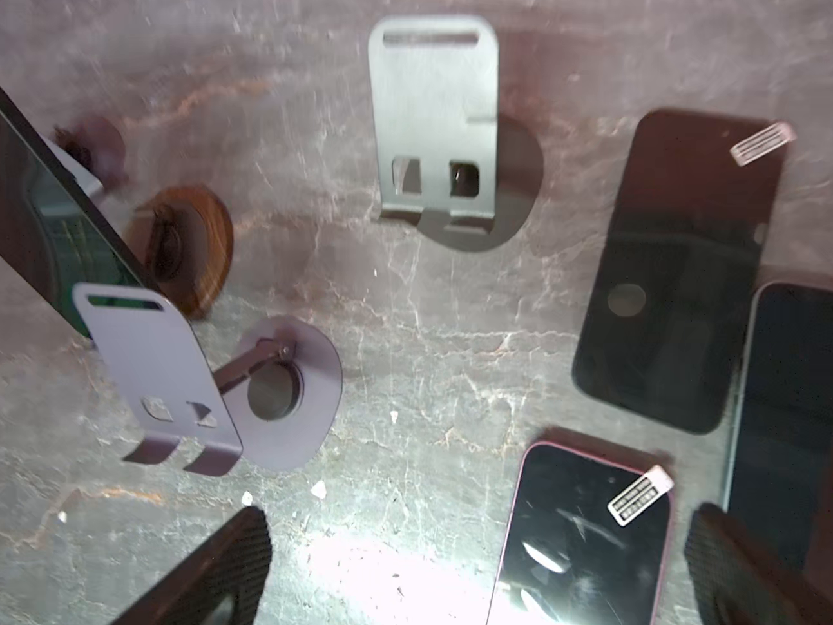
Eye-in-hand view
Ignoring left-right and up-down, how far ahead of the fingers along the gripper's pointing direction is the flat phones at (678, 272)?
5.3 in
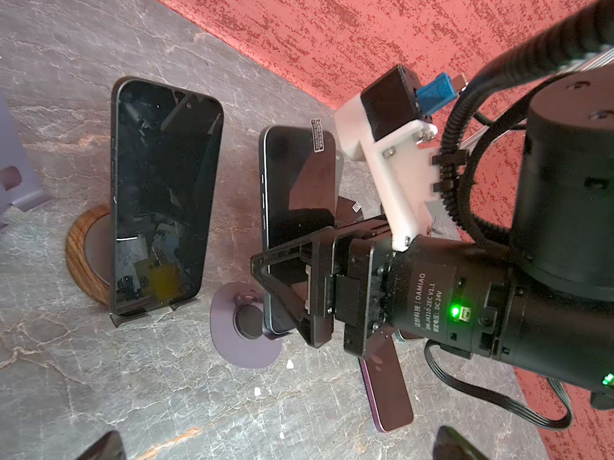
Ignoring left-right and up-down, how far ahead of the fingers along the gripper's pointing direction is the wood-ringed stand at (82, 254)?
6.3 in
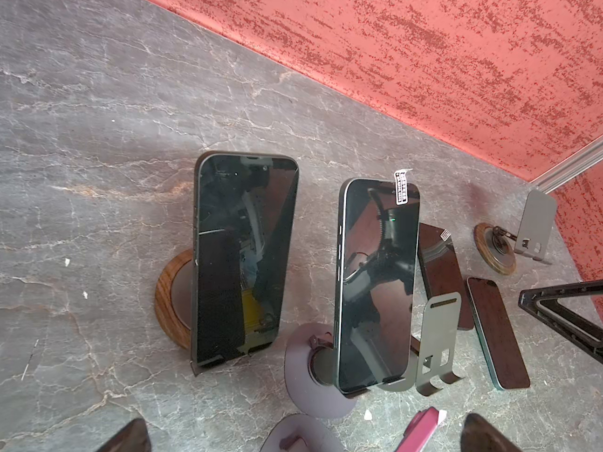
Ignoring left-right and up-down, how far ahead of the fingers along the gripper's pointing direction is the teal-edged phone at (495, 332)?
11.2 in
